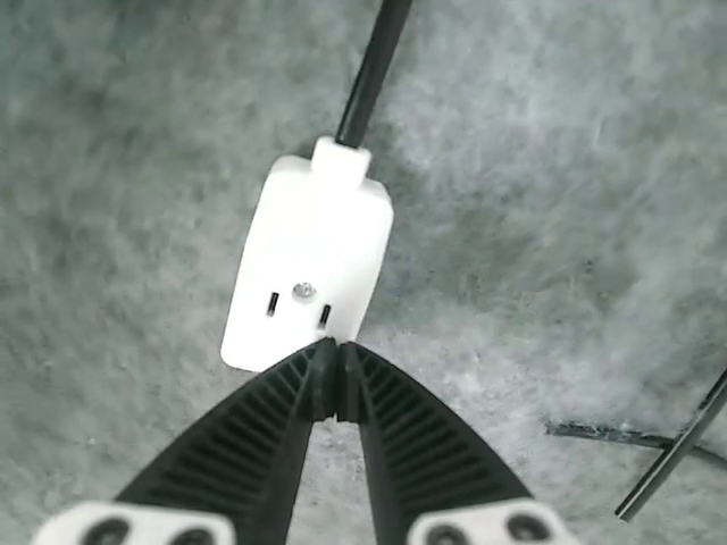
Compare pixel 51,383 with pixel 3,141: which one is closer to the camera?
Pixel 3,141.
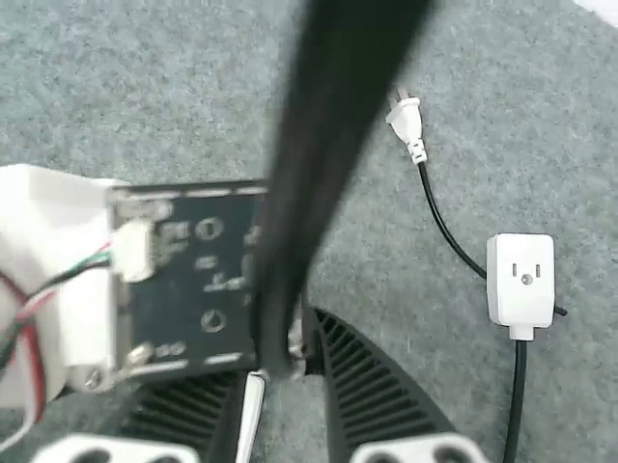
Compare pixel 521,69 with the loose white two-prong plug at pixel 407,117: which one is closer to the camera?
The loose white two-prong plug at pixel 407,117.
